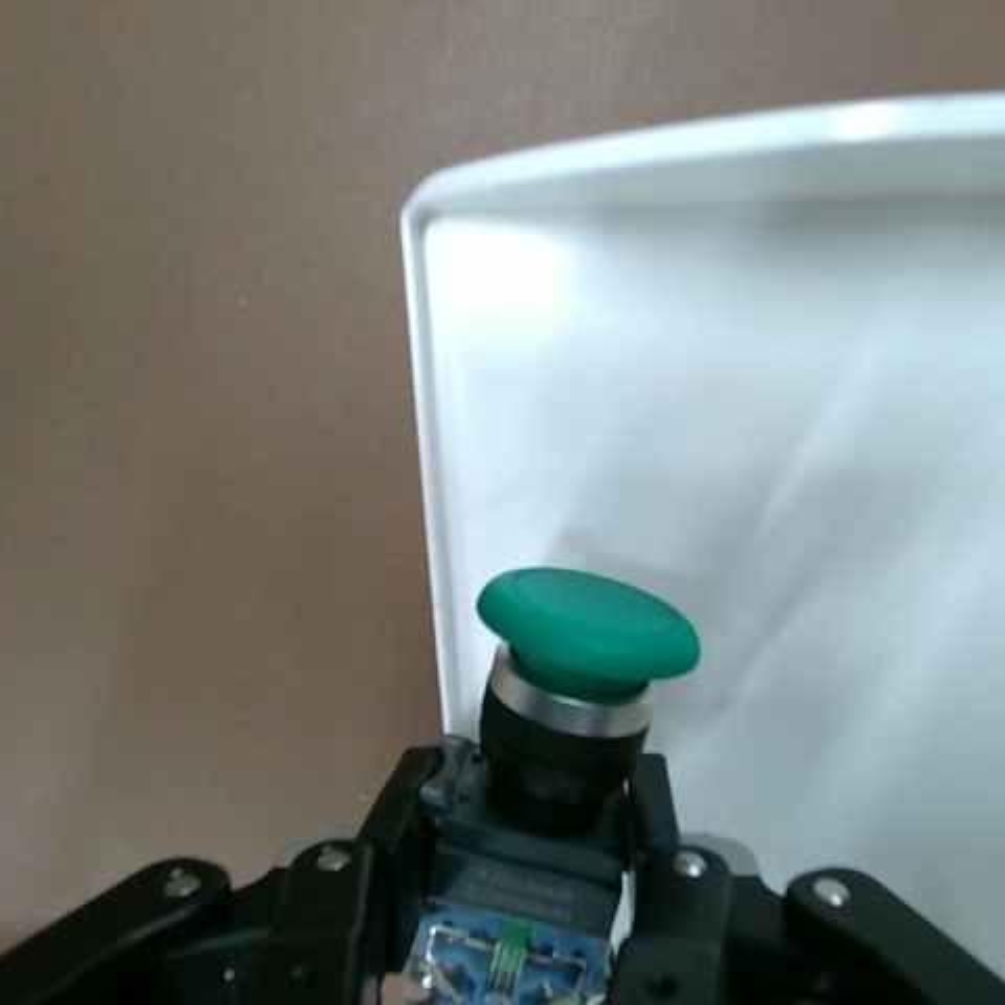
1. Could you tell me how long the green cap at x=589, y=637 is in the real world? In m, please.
~0.038 m
